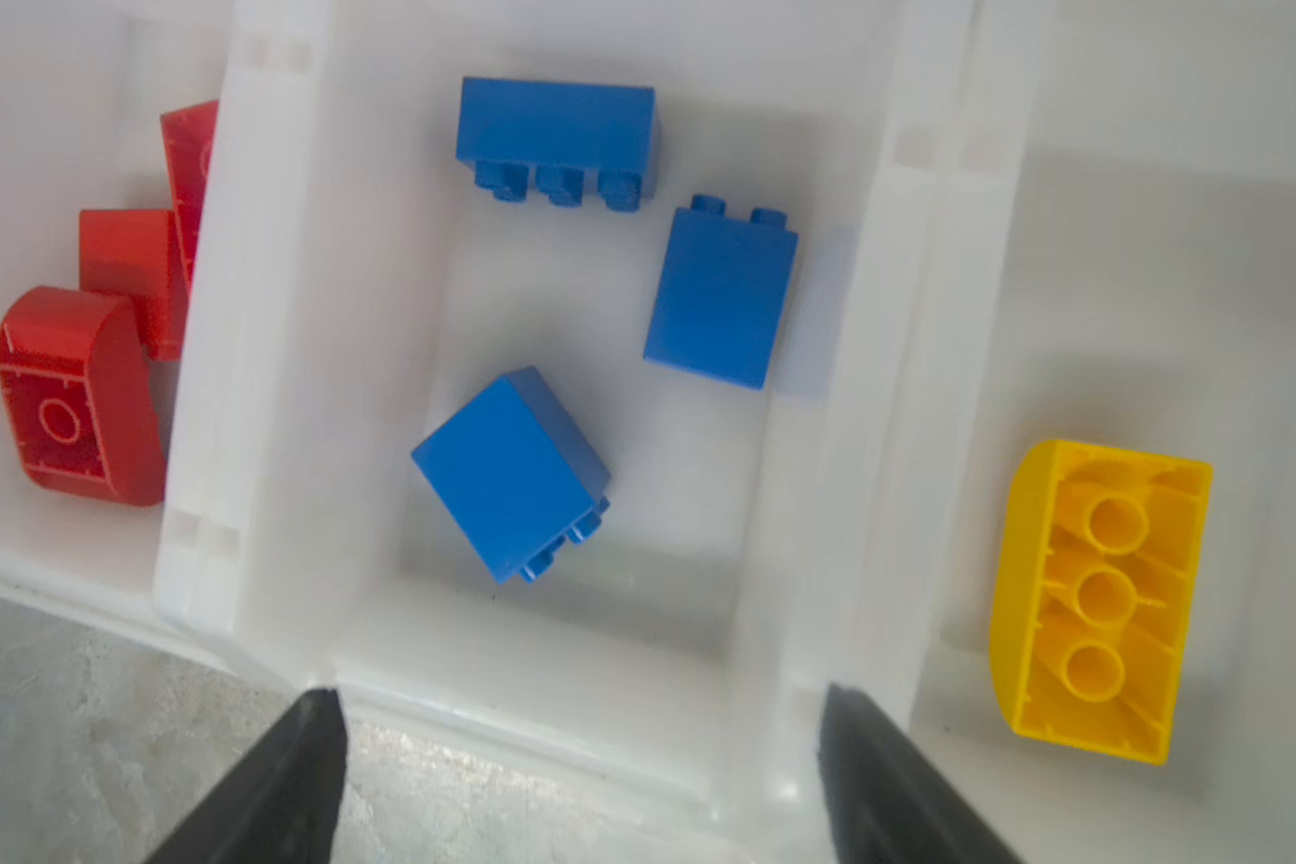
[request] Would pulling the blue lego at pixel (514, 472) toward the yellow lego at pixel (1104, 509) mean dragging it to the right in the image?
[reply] Yes.
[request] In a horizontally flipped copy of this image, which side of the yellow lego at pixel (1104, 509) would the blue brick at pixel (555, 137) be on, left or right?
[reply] Right.
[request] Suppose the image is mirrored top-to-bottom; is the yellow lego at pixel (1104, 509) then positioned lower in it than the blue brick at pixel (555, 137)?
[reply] No.
